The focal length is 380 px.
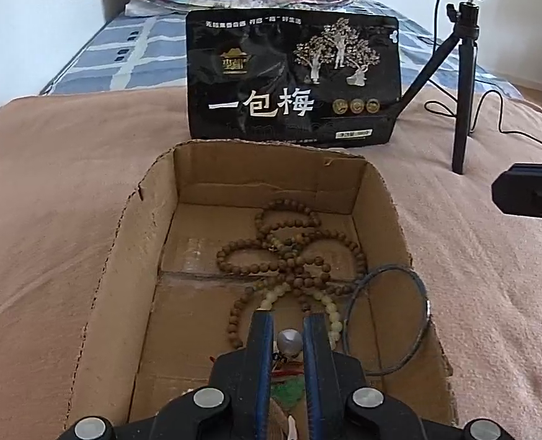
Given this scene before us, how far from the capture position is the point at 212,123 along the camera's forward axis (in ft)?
1.215

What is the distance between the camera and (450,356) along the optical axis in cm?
23.4

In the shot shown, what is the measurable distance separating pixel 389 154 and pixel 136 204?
29.8 centimetres

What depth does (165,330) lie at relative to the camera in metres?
0.236

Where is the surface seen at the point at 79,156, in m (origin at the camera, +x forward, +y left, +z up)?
(0.381, 0.211, 0.070)

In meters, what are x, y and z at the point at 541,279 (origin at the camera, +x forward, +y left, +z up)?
(0.289, -0.251, -0.054)

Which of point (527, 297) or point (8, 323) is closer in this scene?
point (8, 323)

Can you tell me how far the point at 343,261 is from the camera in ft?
0.946

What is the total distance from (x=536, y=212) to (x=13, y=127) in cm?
54.0

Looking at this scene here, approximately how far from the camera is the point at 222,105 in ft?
1.191

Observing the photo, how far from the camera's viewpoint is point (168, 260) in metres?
0.275

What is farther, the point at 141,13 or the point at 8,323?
the point at 141,13

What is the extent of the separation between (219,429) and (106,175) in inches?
13.34

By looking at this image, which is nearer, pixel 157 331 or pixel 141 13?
pixel 157 331

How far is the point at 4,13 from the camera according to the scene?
1.320ft

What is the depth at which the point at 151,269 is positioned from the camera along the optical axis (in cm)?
25.9

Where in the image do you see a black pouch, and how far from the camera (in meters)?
(293, 78), 0.377 meters

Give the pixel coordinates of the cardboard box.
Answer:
(265, 233)

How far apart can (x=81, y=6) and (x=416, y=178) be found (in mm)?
831
